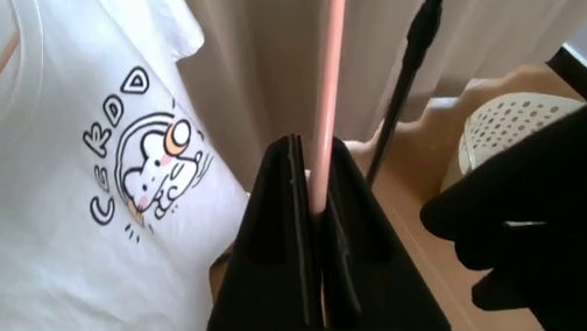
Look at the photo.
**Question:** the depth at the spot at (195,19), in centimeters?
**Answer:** 53.6 centimeters

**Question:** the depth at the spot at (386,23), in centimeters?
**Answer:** 82.1 centimeters

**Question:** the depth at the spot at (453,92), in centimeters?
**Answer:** 138.3 centimeters

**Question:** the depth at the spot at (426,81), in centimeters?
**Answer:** 112.7 centimeters

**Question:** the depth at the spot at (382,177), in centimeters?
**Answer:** 129.0 centimeters

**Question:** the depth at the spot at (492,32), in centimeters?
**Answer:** 112.1 centimeters

